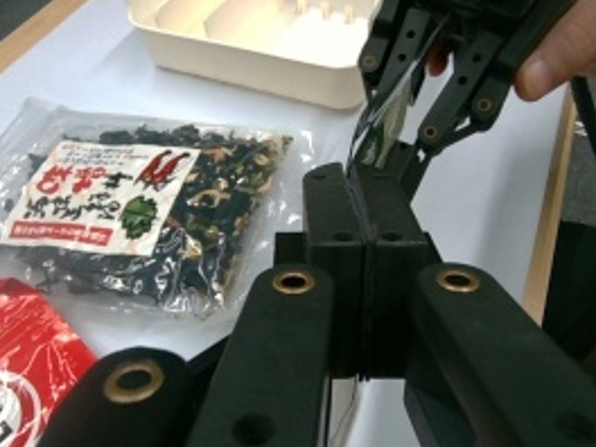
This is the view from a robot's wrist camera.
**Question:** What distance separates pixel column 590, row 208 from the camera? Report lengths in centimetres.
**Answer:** 112.7cm.

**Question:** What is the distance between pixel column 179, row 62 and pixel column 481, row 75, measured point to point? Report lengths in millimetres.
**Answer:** 321mm.

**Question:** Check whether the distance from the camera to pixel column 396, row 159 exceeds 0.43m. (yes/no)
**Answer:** No.

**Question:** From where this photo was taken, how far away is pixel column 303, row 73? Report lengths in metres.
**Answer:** 0.387m.

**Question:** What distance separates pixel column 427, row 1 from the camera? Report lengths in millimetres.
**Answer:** 197mm.

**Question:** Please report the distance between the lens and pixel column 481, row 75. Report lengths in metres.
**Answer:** 0.186m.

